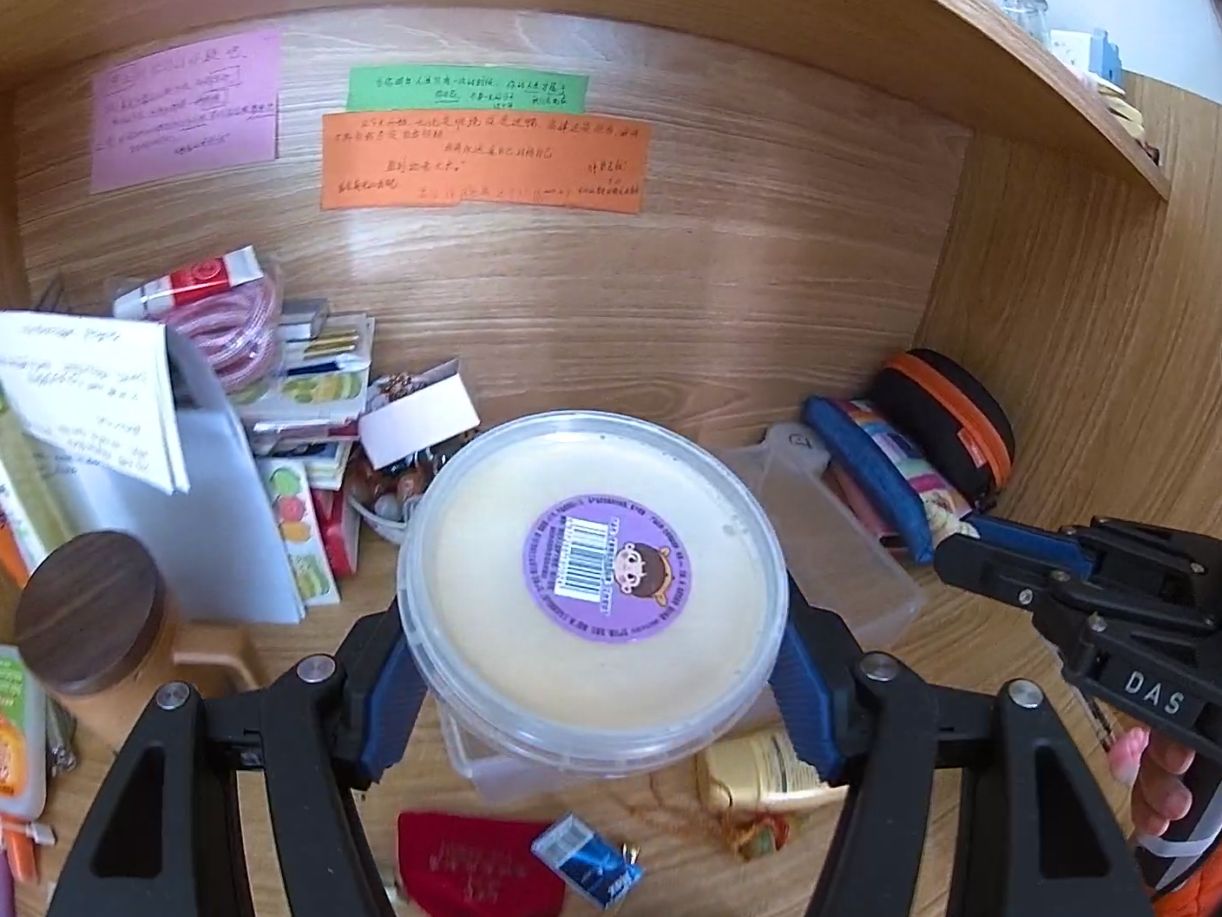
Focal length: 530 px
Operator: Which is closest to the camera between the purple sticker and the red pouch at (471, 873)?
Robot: purple sticker
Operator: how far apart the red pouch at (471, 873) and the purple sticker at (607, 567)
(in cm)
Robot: 19.0
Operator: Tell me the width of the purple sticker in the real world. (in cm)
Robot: 2.8
